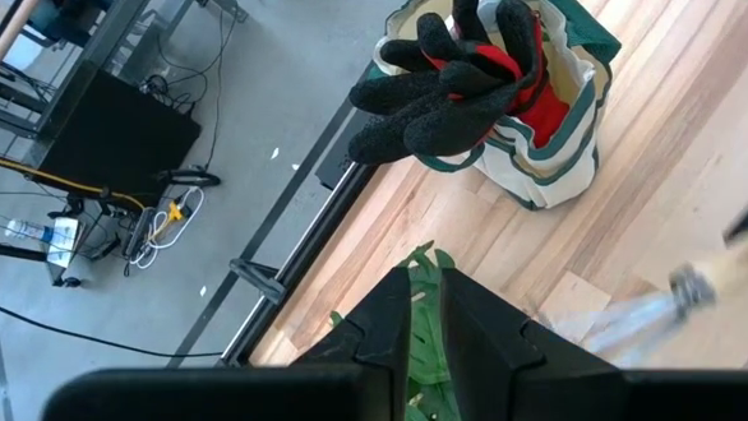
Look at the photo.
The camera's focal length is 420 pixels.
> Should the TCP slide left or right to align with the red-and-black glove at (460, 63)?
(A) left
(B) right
B
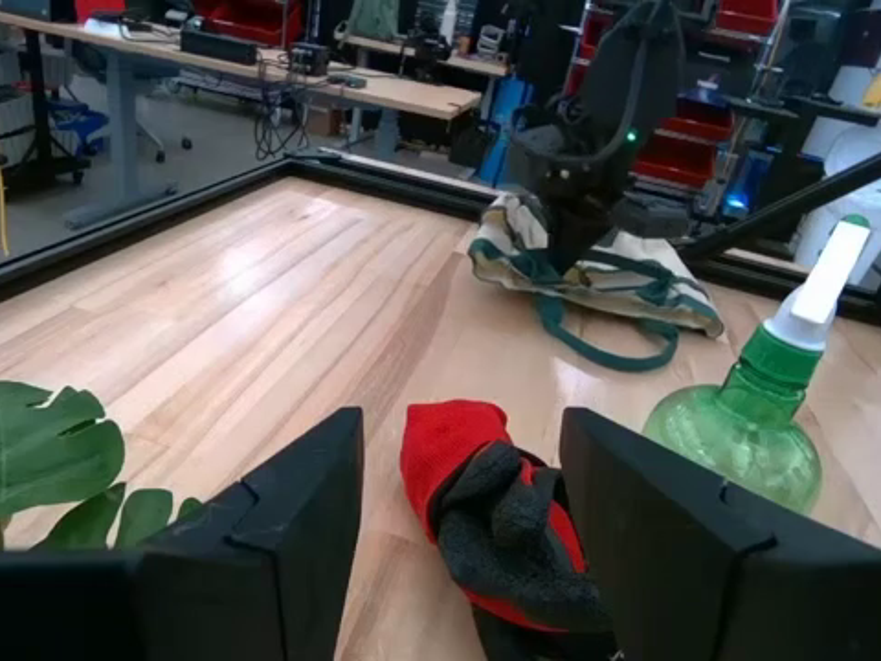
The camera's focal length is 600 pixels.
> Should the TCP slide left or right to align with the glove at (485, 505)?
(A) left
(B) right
B
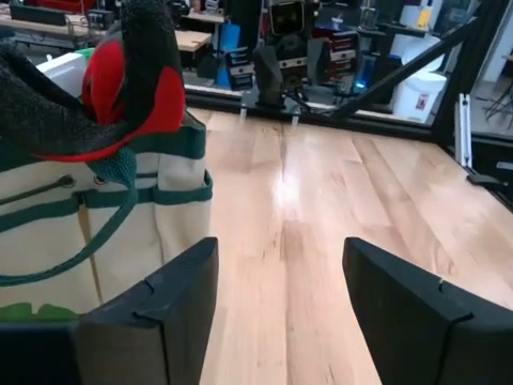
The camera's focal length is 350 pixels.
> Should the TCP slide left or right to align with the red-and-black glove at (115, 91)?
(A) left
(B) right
A
